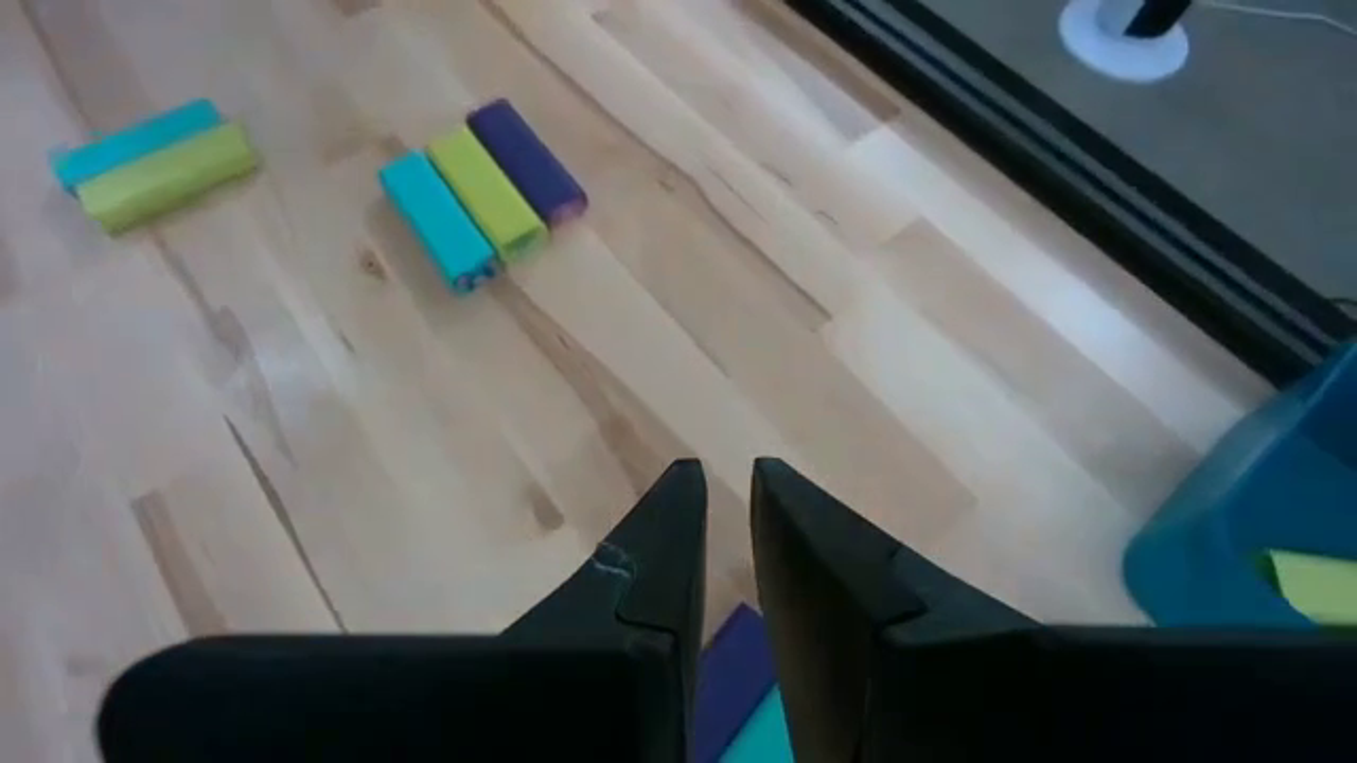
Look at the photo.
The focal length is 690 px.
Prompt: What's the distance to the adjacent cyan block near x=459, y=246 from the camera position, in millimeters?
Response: 304 mm.

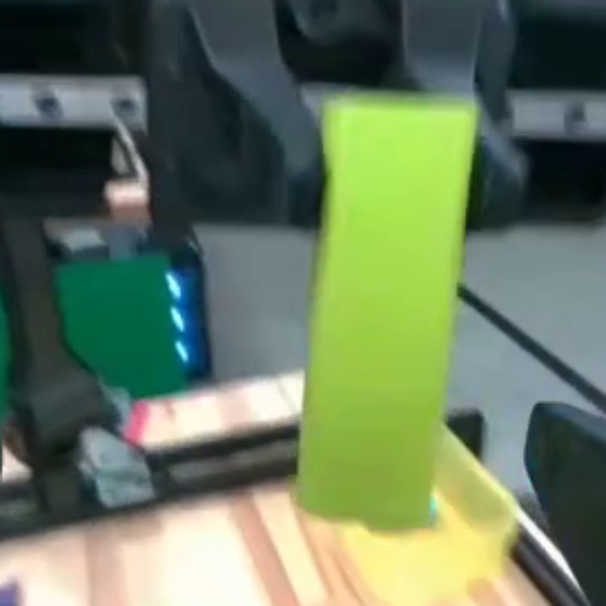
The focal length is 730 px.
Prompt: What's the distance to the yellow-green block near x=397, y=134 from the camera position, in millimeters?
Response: 115 mm.

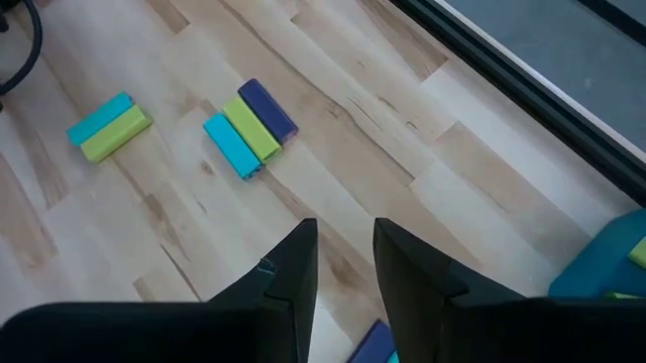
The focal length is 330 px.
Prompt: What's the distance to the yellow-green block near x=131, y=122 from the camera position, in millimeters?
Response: 352 mm.

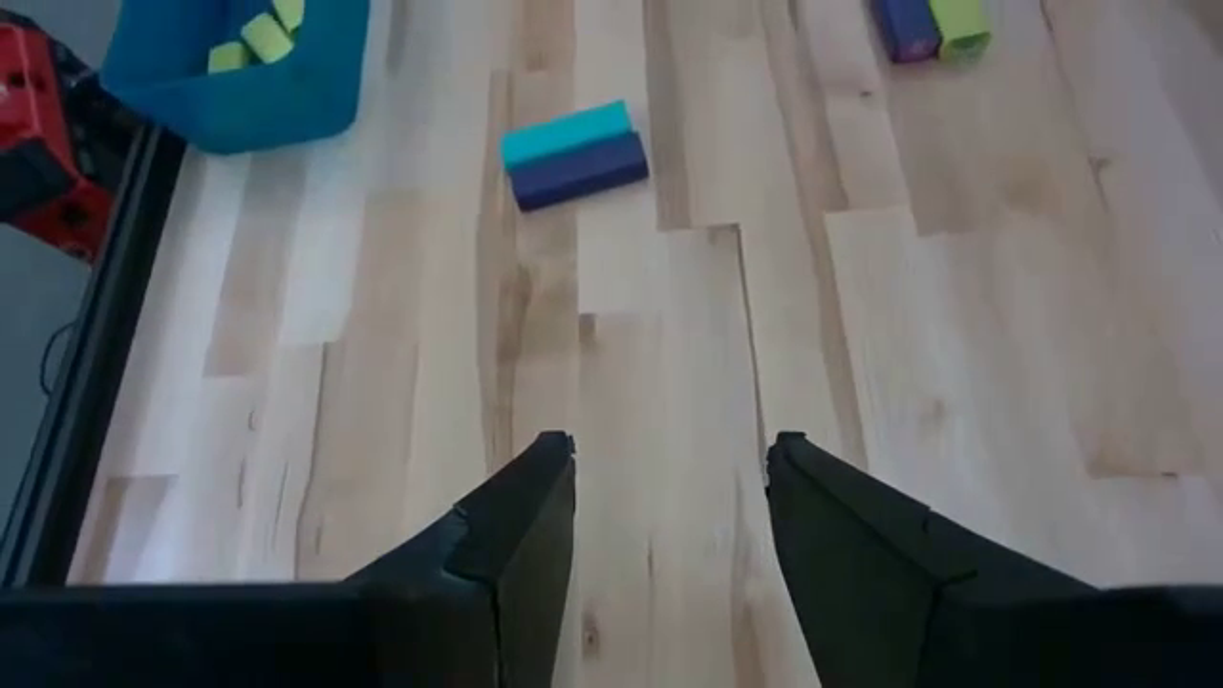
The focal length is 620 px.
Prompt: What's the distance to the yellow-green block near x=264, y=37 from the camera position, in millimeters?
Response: 421 mm.

